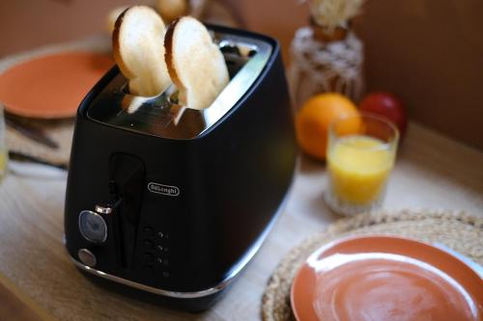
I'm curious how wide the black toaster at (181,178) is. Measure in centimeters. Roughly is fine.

20 cm wide.

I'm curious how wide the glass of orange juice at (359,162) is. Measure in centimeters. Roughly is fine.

7 cm wide.

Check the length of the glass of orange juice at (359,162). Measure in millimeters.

Best guess, 109 mm.

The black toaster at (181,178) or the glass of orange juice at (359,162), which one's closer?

It's the black toaster.

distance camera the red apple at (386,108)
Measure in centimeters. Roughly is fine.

Roughly 96 cm.

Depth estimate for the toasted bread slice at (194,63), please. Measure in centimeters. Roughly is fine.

Maybe 75 cm.

